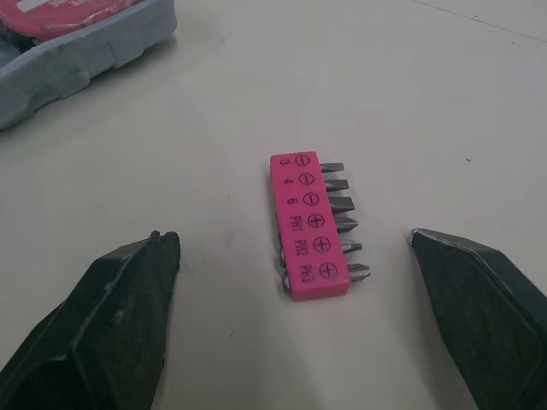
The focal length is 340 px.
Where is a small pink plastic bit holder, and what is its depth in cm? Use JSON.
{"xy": [306, 225], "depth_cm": 9.4}
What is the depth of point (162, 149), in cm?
12.6
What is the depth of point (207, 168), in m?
0.118
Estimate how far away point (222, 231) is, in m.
0.105
